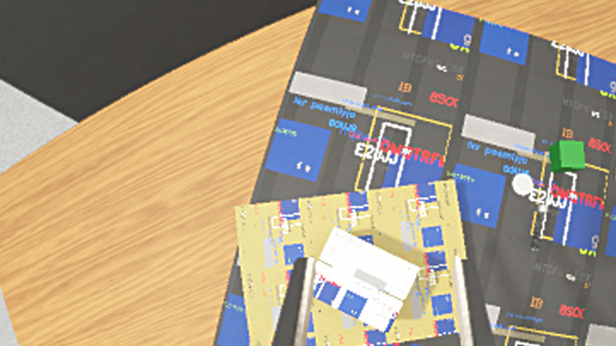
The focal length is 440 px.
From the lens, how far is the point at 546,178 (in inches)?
14.94

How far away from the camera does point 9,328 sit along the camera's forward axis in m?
1.31

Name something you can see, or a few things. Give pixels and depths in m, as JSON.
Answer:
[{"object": "box", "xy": [362, 280], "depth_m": 0.286}, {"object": "bolt", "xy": [540, 222], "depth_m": 0.365}, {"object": "block", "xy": [567, 155], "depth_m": 0.356}, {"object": "coin", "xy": [523, 184], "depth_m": 0.380}, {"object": "book", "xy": [372, 219], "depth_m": 0.359}]

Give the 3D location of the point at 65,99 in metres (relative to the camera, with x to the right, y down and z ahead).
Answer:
(-0.453, -0.131, 0.736)

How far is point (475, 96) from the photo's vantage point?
1.324 feet

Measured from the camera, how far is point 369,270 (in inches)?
11.28

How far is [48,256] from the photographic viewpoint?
429 millimetres

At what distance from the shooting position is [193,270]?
15.98 inches

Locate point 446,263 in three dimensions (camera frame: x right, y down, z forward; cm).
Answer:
(11.1, 7.5, 34.4)

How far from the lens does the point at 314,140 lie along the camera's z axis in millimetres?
414

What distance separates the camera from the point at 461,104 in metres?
0.40
